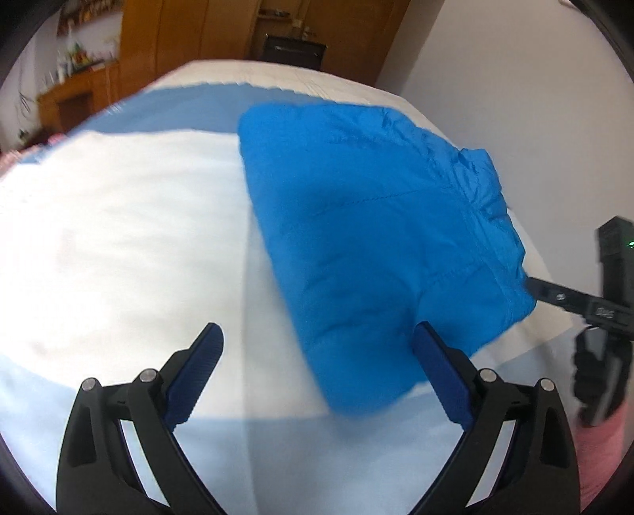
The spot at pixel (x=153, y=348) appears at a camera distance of 13.2 cm.
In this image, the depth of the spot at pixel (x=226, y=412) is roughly 12.3 cm.
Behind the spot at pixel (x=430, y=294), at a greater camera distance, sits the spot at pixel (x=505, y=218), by 4.6 cm.
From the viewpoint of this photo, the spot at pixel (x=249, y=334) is 15.9 cm away.
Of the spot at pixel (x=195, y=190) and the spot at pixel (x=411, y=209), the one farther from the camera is the spot at pixel (x=195, y=190).
